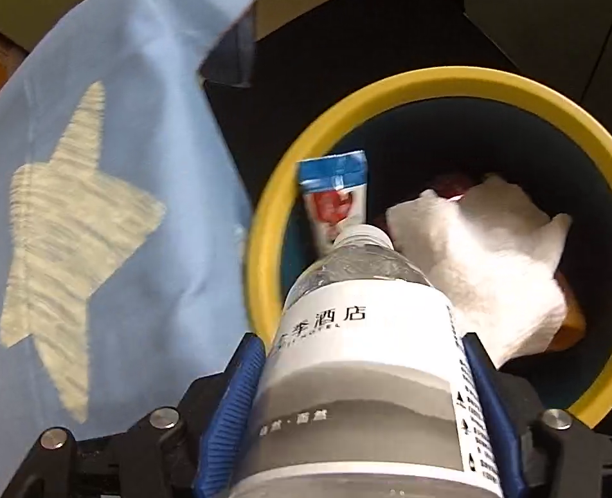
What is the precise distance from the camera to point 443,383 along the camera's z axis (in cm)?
7.7

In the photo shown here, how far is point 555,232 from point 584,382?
9.2cm

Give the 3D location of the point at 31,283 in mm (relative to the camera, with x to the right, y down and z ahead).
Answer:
(-208, 26, 243)

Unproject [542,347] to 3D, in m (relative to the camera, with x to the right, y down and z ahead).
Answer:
(0.124, 0.054, 0.178)

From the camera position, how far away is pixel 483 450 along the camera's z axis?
0.214ft

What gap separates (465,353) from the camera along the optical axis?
96mm

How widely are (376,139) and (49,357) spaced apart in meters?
0.27

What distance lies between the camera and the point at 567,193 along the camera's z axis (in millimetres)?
211

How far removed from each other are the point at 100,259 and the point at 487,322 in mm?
218

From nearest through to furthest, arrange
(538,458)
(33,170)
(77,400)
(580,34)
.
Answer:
(538,458), (77,400), (33,170), (580,34)

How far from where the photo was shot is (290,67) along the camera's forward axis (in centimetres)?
107.0

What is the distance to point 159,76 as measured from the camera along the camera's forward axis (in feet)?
0.75

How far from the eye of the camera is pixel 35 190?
0.861ft

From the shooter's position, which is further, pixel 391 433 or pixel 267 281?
pixel 267 281

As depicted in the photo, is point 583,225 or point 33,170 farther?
point 33,170

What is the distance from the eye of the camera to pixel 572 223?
219 mm

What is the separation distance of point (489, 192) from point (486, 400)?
20.9 cm

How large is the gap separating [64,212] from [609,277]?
357mm

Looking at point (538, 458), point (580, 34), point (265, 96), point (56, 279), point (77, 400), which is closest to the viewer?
point (538, 458)

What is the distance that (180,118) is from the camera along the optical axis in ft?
0.72

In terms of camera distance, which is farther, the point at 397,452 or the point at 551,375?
the point at 551,375

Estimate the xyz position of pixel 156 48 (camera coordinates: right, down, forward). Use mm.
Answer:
(-108, -136, 235)

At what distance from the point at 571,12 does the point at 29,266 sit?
2.547ft
